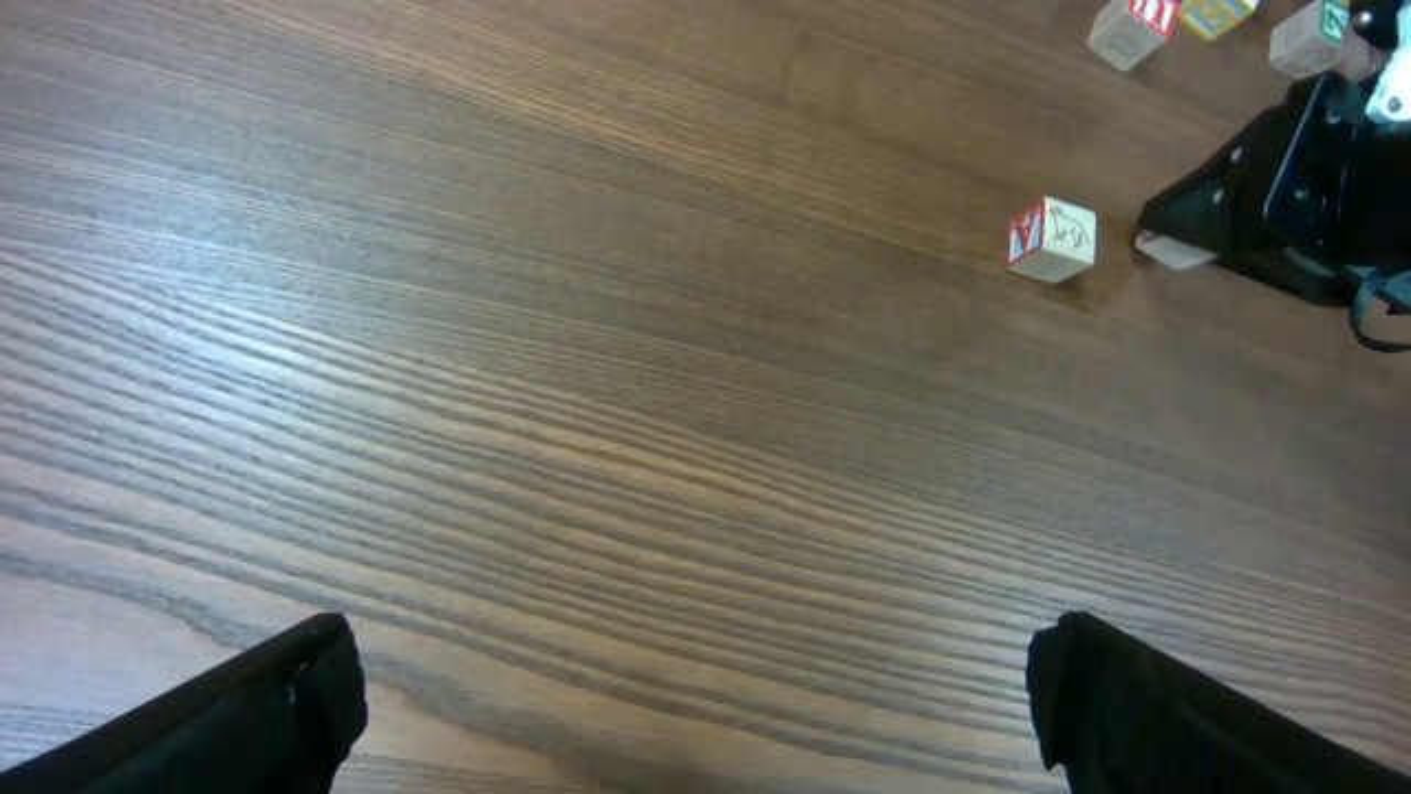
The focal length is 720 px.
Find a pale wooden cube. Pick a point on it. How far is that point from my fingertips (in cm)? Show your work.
Where the fingertips would meet: at (699, 651), depth ≈ 9.5 cm
Pale wooden cube: at (1054, 228), depth ≈ 34.8 cm
Forward = object depth - fingertip depth = 34.8 - 9.5 = 25.3 cm
Right of the fingertips ≈ 17.1 cm
Down from the fingertips ≈ -11.7 cm
Total distance = sqrt(forward^2 + right^2 + down^2) = sqrt(25.3^2 + 17.1^2 + (-11.7)^2) = 32.7 cm
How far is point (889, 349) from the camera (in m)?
0.35
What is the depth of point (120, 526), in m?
0.26
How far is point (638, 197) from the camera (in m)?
0.33
